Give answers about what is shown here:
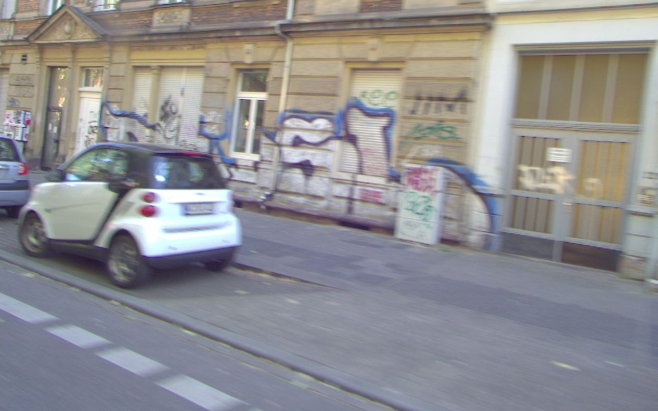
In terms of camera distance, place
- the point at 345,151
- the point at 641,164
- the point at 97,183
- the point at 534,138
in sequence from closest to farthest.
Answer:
1. the point at 97,183
2. the point at 641,164
3. the point at 534,138
4. the point at 345,151

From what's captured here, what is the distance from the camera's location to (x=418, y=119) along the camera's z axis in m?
10.3

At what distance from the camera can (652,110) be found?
8.15m

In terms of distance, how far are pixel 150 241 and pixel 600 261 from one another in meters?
7.38

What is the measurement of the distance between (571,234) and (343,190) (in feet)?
15.3

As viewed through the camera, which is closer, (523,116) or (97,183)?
(97,183)

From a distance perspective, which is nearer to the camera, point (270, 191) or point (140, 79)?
point (270, 191)

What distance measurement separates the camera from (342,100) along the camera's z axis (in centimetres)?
1136

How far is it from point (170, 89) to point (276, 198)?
538cm

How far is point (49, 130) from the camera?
18.4 m

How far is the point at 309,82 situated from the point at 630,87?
254 inches

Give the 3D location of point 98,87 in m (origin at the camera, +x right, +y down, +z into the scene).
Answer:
(-7.98, -3.94, 17.78)

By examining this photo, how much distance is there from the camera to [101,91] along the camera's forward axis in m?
16.5

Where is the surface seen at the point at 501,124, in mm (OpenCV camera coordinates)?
(3205, -1452, 9413)

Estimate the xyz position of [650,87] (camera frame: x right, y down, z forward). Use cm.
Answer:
(525, -185, 818)

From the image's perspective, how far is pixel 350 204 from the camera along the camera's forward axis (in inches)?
442

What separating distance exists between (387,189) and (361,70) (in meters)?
2.66

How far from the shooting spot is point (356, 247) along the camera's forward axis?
29.5 ft

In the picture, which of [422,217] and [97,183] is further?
[422,217]

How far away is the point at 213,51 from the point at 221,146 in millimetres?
2467

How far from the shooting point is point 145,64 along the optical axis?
50.2 feet

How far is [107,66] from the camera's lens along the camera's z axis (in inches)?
631

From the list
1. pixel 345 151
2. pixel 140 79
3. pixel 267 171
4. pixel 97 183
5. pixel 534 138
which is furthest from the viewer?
pixel 140 79
